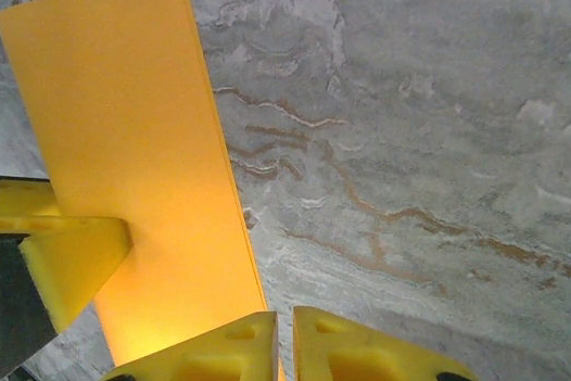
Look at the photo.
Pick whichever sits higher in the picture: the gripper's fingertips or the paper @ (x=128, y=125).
the paper @ (x=128, y=125)
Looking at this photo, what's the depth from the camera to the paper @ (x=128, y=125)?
15.3cm
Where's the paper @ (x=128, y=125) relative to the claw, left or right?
left
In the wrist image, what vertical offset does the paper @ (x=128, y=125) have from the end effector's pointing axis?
up 2.1cm
